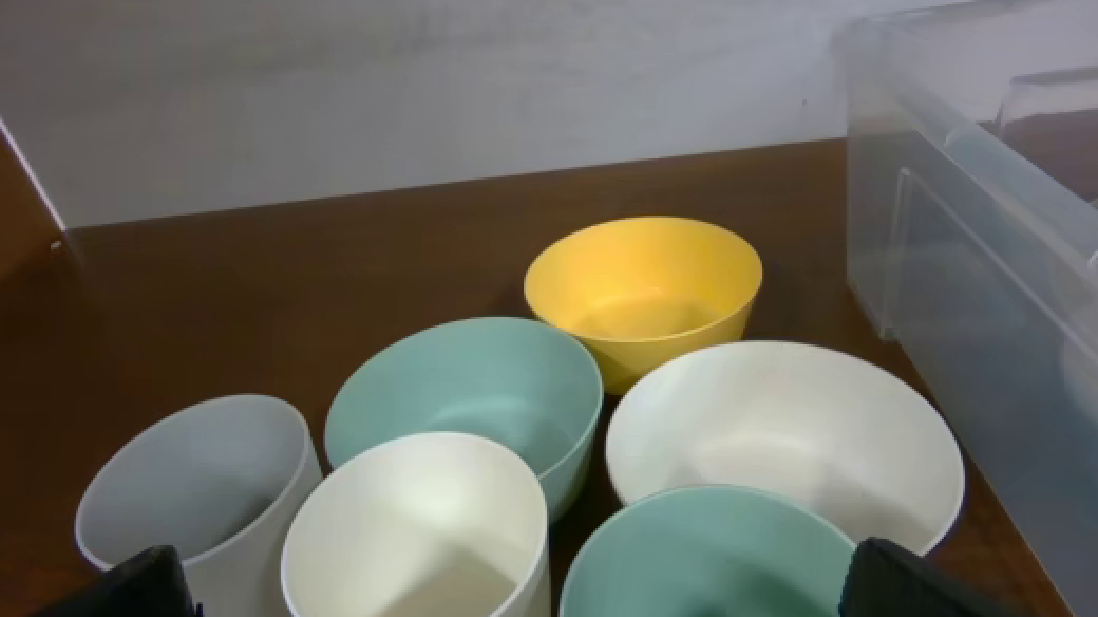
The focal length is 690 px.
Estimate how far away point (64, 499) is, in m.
0.354
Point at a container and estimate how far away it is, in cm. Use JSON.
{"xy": [1042, 269], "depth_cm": 19.7}
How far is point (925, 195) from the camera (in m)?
0.272
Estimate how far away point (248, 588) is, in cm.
21.2
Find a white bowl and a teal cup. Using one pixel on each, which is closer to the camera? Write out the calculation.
White bowl: at (773, 417), depth ≈ 29.5 cm
Teal cup: at (488, 377), depth ≈ 34.6 cm
Depths: 29.5 < 34.6
Answer: white bowl
